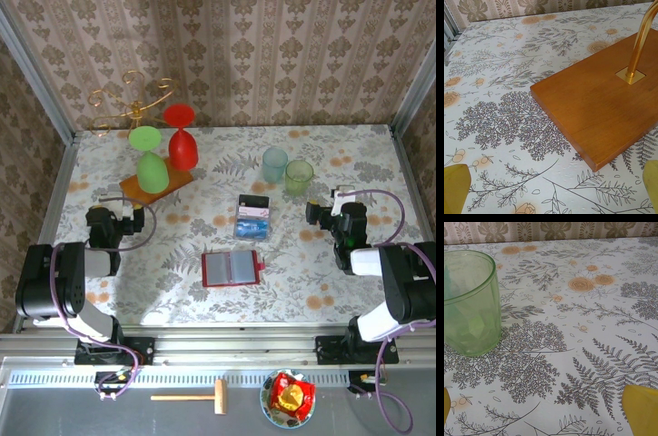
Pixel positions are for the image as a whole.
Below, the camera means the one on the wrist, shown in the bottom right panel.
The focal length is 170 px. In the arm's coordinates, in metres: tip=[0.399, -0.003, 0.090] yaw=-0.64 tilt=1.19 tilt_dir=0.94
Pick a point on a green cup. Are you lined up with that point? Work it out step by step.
Green cup: pixel (453, 300)
Spot straight below the gripper: (539, 430)
Offset right in the picture ≈ -0.059 m
Offset up in the picture ≈ 0.066 m
Picture right, in the arm's axes = (cos(yaw), sin(yaw)) = (cos(-0.64), sin(-0.64)) = (0.802, -0.597)
Picture up, in the arm's axes = (-sin(yaw), cos(yaw)) = (0.597, 0.802)
Move = offset right × picture right + offset up × picture up = -0.059 × (0.802, -0.597) + 0.066 × (0.597, 0.802) = (-0.008, 0.088) m
Goal = tip + move = (0.399, -0.003) + (-0.008, 0.088) = (0.391, 0.085) m
Distance to move = √((-0.008)² + 0.088²) = 0.088 m
Lined up (within 0.02 m)? 0.088 ≥ 0.02, so no
